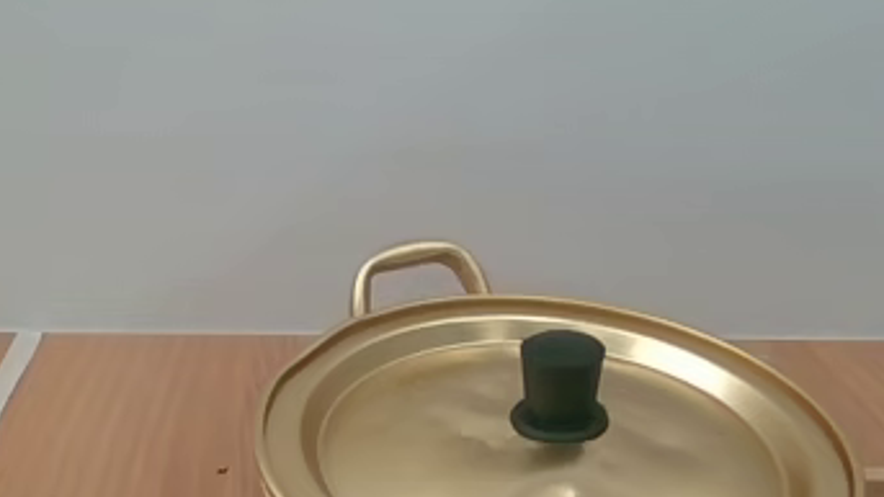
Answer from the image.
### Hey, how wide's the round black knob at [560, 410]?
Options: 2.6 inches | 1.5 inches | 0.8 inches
0.8 inches

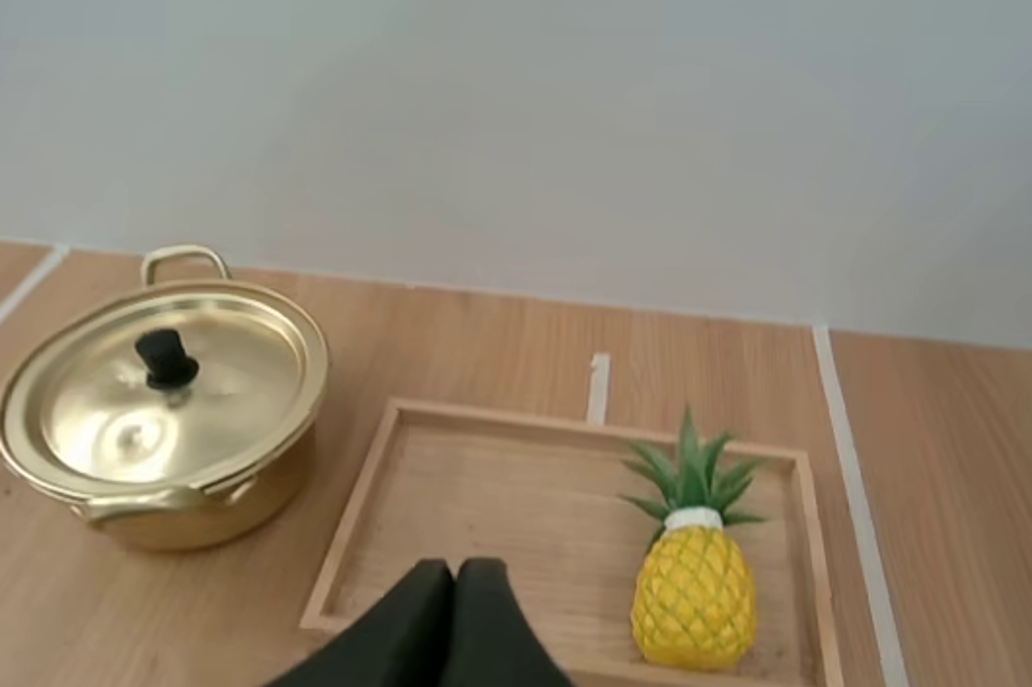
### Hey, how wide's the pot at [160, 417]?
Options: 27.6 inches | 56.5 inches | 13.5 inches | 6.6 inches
6.6 inches

